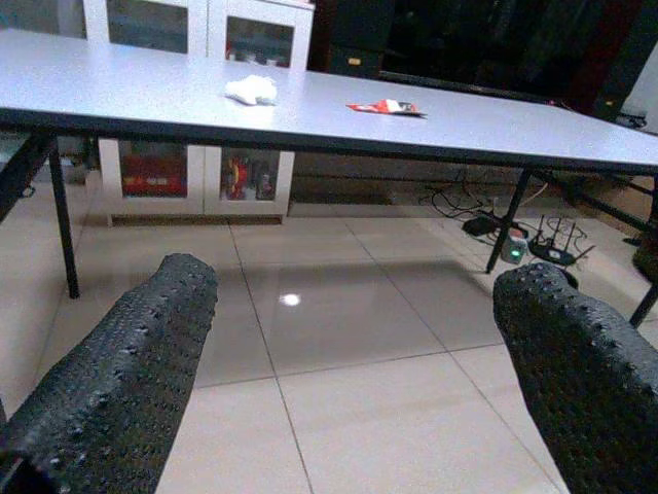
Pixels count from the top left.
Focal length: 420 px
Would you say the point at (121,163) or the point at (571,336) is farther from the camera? The point at (121,163).
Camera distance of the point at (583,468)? 72 millimeters.
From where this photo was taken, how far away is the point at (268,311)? 1232 millimeters.
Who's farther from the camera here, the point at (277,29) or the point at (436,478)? The point at (277,29).
